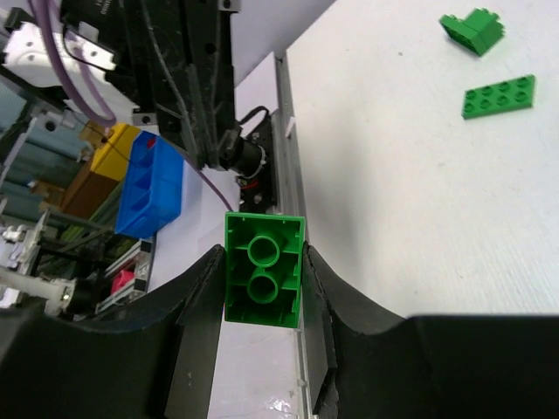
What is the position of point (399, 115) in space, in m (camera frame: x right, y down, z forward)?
(0.158, -0.131, 0.449)

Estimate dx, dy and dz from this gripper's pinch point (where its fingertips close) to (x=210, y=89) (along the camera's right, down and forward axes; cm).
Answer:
(-3.8, -9.7, 6.9)

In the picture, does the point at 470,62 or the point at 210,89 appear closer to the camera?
the point at 210,89

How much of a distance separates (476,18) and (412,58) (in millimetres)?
99

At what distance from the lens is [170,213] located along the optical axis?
2.855 feet

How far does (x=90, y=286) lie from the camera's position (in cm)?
106.0

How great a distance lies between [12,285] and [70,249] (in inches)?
71.71

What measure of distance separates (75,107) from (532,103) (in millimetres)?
590

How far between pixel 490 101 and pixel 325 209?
0.238 m

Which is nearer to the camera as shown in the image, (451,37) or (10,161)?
(451,37)

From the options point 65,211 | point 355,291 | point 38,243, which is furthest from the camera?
point 65,211

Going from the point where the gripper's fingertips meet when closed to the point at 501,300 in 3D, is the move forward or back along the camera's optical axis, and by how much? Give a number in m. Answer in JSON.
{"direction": "forward", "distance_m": 0.147}

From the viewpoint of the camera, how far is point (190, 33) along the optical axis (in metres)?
0.217

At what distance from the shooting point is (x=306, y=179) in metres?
0.550

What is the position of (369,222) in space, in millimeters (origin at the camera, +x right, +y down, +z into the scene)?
(113, 9, 429)

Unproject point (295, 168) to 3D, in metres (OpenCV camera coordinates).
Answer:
(0.027, -0.078, 0.585)

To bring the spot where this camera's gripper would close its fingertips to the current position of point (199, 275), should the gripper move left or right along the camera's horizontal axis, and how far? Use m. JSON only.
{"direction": "left", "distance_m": 0.018}

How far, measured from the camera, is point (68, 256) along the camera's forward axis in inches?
87.44

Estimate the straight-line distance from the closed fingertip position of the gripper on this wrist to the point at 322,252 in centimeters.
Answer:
33.1

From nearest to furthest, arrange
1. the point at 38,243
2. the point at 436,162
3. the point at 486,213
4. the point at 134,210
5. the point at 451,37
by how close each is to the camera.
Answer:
the point at 486,213, the point at 436,162, the point at 451,37, the point at 134,210, the point at 38,243

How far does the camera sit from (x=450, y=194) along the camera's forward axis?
0.364 meters

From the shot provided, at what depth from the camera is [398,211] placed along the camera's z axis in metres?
0.404

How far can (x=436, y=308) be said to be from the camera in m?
0.336

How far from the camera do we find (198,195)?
0.832 m

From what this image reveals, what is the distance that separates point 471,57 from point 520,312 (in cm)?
29.2

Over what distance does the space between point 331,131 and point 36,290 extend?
3.309 ft

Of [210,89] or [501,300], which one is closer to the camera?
[210,89]
